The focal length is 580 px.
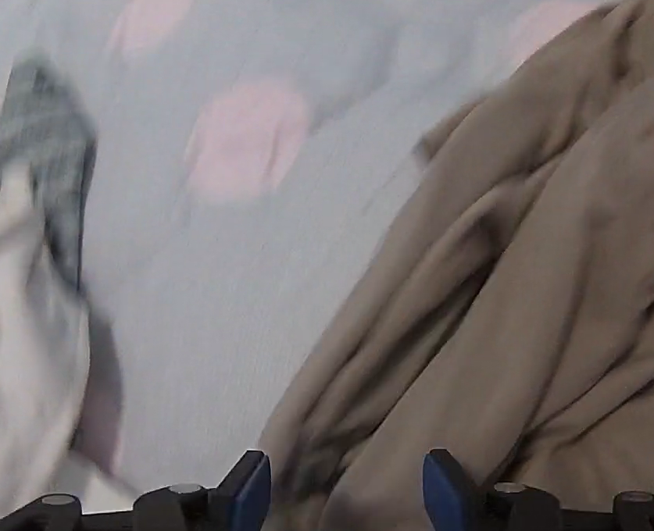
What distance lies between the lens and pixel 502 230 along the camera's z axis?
0.211m

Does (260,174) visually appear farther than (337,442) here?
Yes

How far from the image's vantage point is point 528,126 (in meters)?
0.228

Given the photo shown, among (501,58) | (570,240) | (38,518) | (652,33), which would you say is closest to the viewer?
(38,518)

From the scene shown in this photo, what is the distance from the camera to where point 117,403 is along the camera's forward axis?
10.71 inches

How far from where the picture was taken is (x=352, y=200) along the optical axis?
0.888 ft

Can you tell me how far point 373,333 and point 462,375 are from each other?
3.7 centimetres

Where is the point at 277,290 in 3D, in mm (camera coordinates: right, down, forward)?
(-22, 11, 267)

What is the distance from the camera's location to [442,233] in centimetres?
21.6

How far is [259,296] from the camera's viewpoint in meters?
0.268

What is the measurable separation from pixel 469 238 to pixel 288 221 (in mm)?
98

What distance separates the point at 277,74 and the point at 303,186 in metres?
0.076

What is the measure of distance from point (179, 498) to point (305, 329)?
163 millimetres

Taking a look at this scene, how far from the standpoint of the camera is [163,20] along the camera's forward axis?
0.363m

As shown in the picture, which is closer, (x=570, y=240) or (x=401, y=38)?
(x=570, y=240)

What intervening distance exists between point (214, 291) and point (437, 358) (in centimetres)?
12.3

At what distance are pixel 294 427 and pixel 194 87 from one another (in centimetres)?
21.6

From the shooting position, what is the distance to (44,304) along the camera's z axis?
0.835 ft

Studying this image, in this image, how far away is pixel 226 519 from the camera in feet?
0.316

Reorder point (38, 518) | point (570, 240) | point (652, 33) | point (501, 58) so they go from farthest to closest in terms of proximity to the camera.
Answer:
point (501, 58) → point (652, 33) → point (570, 240) → point (38, 518)

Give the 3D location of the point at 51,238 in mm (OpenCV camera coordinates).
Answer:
(-154, -18, 303)

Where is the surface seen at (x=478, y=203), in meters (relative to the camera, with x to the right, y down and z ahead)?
(0.056, -0.024, 0.213)

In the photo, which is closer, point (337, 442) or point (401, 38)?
point (337, 442)
